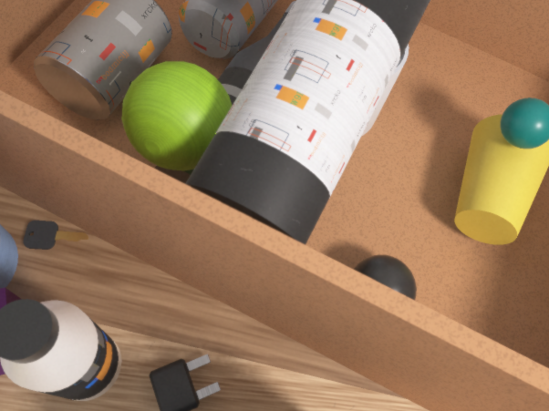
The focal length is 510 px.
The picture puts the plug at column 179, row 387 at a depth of 386 mm.
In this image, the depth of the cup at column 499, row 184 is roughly 425 mm.
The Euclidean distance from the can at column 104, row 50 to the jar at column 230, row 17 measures 116 mm.
